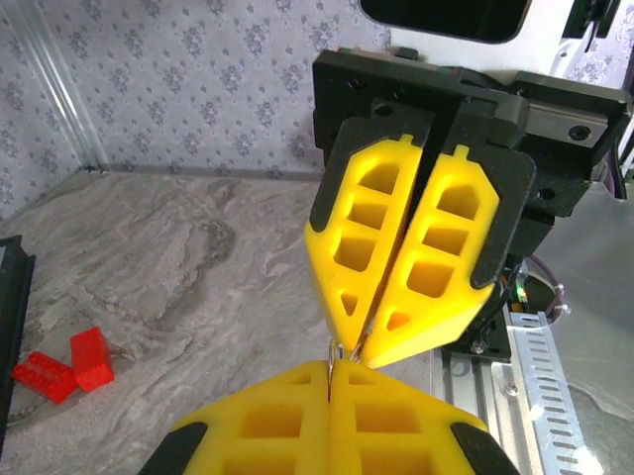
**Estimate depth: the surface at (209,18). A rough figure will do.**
approximately 0.65 meters

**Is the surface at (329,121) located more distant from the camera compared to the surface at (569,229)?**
no

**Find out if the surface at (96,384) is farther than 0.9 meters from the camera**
no

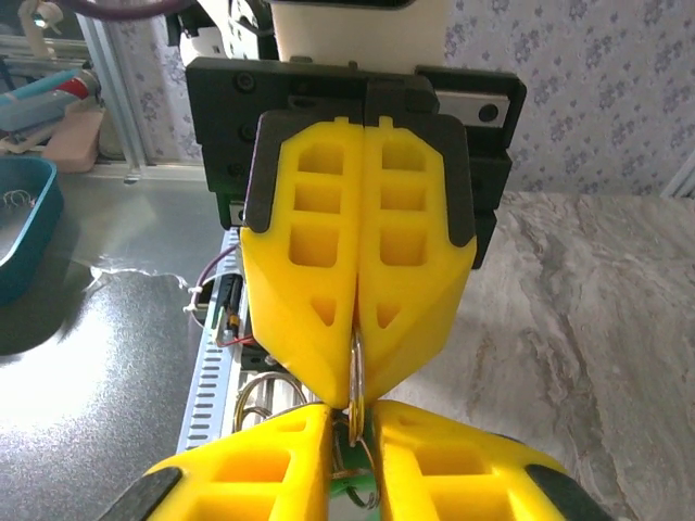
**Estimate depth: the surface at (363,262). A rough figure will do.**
approximately 0.09 meters

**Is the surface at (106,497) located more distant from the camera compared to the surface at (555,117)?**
no

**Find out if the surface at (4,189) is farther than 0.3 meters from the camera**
yes

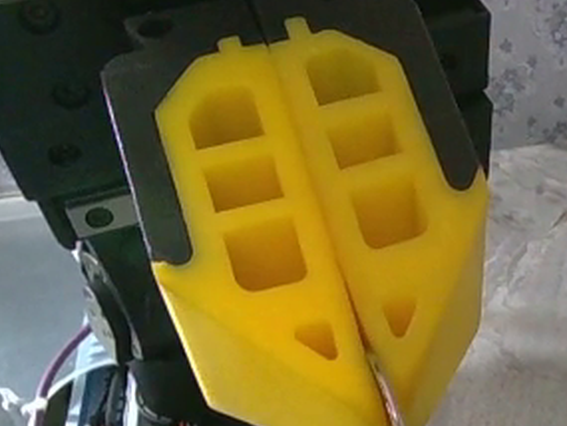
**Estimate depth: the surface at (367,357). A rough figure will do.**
approximately 0.10 meters

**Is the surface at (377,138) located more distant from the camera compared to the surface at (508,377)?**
no

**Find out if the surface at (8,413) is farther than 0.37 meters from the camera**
yes

